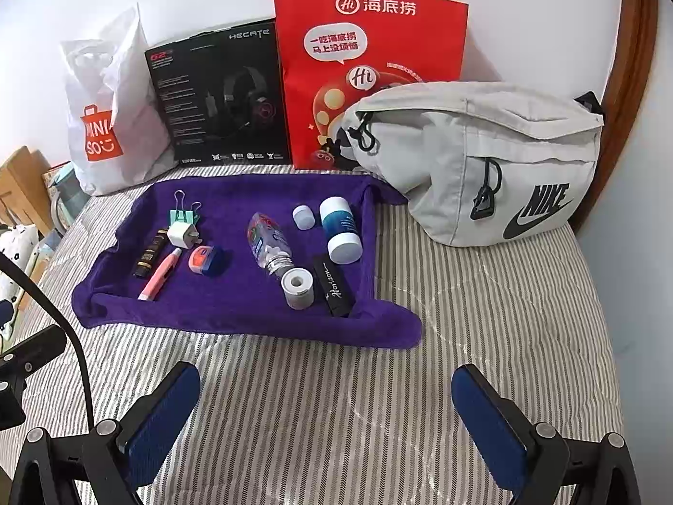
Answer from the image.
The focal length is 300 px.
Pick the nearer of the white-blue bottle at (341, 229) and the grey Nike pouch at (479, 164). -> It's the grey Nike pouch.
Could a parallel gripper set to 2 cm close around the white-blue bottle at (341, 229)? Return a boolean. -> false
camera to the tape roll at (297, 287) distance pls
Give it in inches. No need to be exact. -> I'd say 11 in.
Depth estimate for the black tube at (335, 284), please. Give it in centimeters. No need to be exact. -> I'd say 30 cm.
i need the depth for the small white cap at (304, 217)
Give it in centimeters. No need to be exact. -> It's roughly 34 cm from the lens.
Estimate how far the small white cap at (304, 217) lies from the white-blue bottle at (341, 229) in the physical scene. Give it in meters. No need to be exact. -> Around 0.06 m, point to point.
